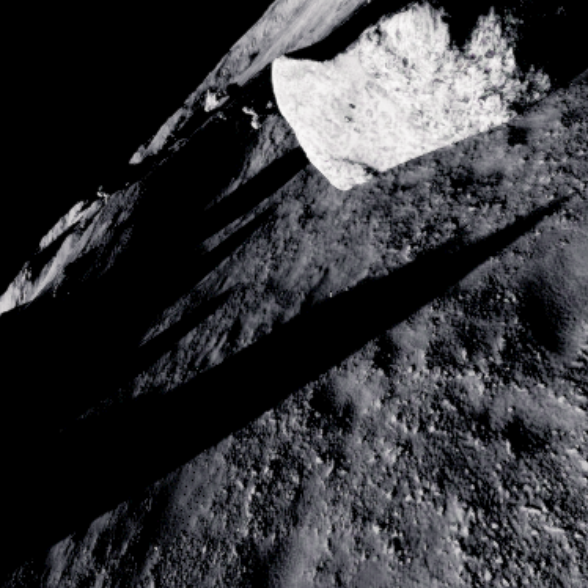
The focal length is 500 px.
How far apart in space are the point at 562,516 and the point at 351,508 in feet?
6.85

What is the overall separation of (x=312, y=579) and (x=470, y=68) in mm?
7305

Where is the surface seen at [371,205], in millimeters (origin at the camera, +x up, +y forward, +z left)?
(1601, 9524, -1493)

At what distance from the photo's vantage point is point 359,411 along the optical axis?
5786mm

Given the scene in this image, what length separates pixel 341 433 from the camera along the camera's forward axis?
5730mm

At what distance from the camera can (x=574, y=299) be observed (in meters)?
4.75

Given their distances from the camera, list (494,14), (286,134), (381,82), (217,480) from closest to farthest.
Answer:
(217,480), (494,14), (381,82), (286,134)

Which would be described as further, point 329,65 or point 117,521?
point 329,65

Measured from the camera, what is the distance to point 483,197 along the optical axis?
7.13 meters

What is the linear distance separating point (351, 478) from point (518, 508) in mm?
1878

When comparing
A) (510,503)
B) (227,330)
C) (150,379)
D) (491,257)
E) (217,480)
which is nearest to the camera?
(510,503)

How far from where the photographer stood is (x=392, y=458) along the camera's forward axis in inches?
195

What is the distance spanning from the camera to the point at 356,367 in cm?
641

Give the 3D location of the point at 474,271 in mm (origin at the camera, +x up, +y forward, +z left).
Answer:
(263, 6125, -2253)

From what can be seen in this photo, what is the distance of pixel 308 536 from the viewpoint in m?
4.98

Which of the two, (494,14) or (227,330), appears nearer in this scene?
(494,14)

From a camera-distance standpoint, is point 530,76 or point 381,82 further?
point 381,82

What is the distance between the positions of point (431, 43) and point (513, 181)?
8.03 feet

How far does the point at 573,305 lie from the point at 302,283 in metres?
5.15

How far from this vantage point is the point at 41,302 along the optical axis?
22.4 meters

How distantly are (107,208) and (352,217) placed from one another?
19298 millimetres

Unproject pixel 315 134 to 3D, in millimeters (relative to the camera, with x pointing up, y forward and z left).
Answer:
(2968, 10023, -465)

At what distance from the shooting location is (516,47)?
24.3 feet
